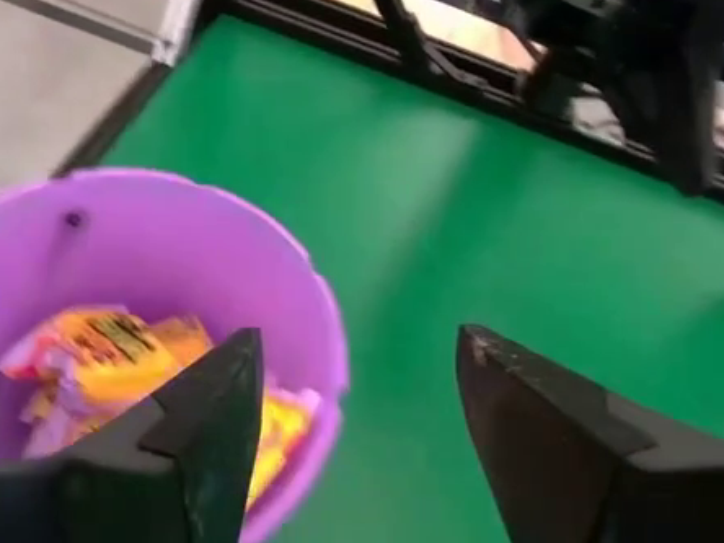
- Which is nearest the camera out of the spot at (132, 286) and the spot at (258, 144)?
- The spot at (132, 286)
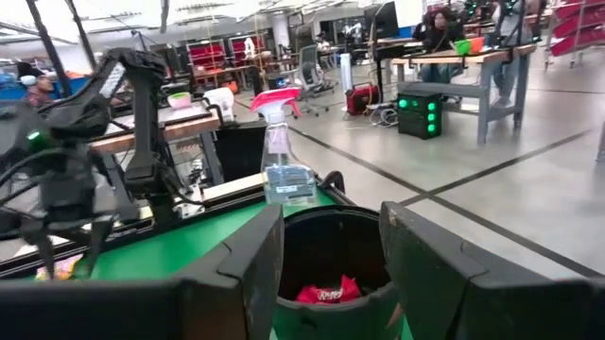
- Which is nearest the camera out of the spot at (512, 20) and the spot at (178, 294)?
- The spot at (178, 294)
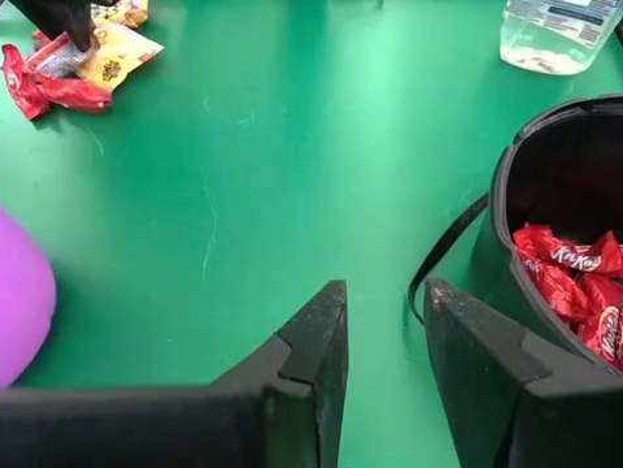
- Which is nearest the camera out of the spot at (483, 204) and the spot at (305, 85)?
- The spot at (483, 204)
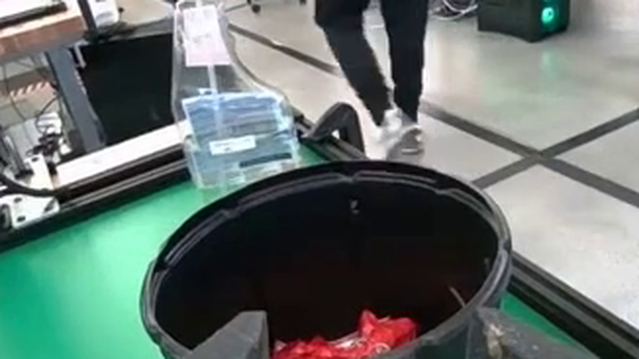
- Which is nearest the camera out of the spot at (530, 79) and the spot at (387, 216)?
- The spot at (387, 216)
